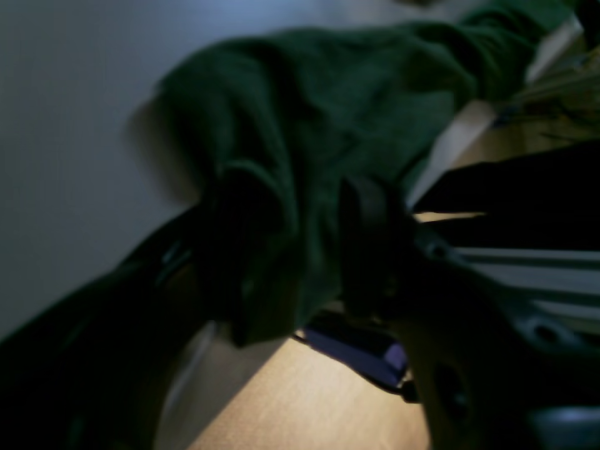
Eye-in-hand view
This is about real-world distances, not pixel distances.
Operator: Now find how far the spot at (417, 107) is from the spot at (332, 21).
Robot: 5.9cm.
Operator: Find how much deeper the spot at (372, 20) is than the spot at (222, 376) in this image.
Robot: 4.2cm.
Operator: Order the spot at (332, 21) and the spot at (46, 81) by distance to the camera: which is closest?
Robot: The spot at (46, 81).
Operator: Say which is more distant from the camera: the spot at (417, 107) or the spot at (289, 432).
Robot: The spot at (289, 432).
